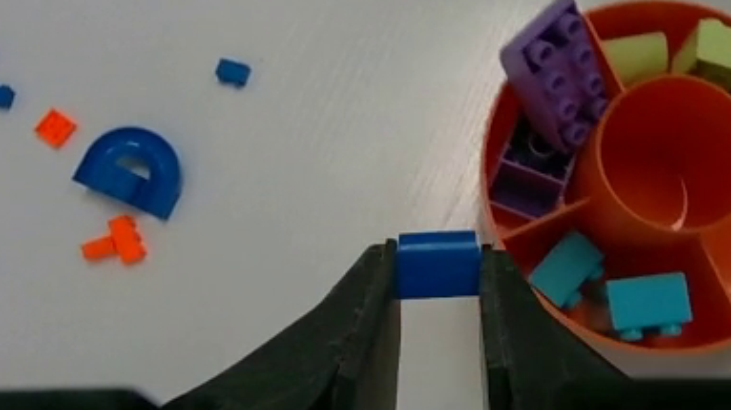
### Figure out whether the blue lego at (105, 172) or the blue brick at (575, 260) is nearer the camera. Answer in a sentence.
Of the blue brick at (575, 260) and the blue lego at (105, 172), the one in front from the camera's view is the blue brick.

